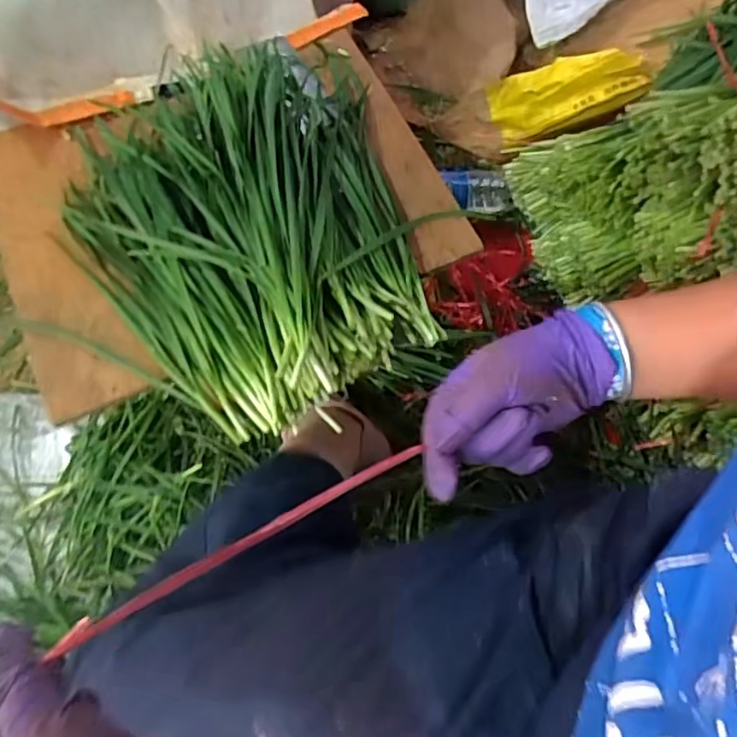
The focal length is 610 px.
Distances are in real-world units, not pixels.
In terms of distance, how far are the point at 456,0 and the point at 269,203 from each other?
0.827 meters

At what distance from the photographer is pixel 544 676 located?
1.014 feet

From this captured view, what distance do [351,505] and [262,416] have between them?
7.55 inches

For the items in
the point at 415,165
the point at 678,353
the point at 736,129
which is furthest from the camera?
the point at 415,165

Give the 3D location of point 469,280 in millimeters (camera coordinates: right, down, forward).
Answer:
(147, -129, 889)

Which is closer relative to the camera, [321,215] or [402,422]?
[321,215]

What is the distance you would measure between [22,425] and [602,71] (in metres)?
0.926

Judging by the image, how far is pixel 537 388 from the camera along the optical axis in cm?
36.5

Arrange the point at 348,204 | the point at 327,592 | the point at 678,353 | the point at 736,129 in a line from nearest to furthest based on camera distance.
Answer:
the point at 678,353 → the point at 327,592 → the point at 736,129 → the point at 348,204

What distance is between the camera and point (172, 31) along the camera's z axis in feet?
2.552

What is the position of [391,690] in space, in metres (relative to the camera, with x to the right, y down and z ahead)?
(0.012, 0.176, 0.334)

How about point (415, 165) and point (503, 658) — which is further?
point (415, 165)

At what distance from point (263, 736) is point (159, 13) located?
798 millimetres

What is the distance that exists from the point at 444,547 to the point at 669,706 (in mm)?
192

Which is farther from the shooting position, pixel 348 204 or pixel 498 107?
pixel 498 107

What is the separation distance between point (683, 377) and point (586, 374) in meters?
0.057

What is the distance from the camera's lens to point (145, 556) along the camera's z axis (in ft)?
2.332

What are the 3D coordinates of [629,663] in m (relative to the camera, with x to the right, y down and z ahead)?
(0.103, 0.116, 0.242)

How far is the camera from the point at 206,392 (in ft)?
1.890

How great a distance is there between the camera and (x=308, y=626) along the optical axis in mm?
381

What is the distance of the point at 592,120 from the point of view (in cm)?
91.3

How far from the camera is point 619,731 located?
23.2 centimetres

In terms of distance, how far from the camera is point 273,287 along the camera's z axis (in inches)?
20.51
